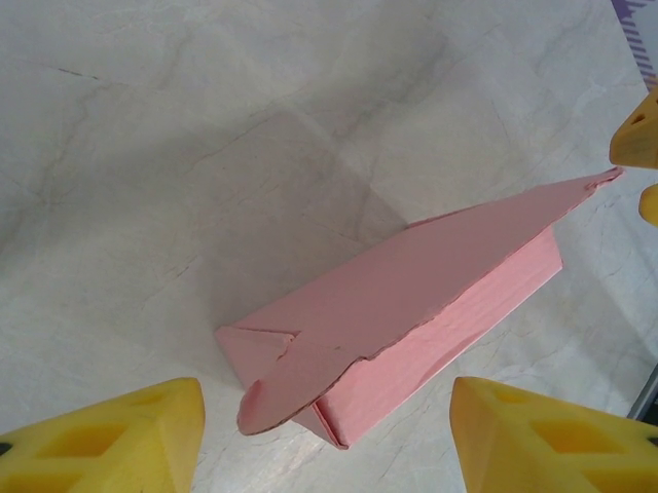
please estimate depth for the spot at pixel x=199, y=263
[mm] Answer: 221mm from the camera.
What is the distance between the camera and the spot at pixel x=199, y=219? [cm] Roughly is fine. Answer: It's 22cm away.
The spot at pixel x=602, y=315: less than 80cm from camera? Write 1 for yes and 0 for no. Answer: 1
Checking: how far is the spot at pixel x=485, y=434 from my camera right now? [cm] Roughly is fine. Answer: 8cm from the camera.
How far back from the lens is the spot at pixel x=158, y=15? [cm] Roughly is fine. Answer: 23cm, roughly.
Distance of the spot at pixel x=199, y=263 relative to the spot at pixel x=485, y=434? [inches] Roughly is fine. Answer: Around 7in.
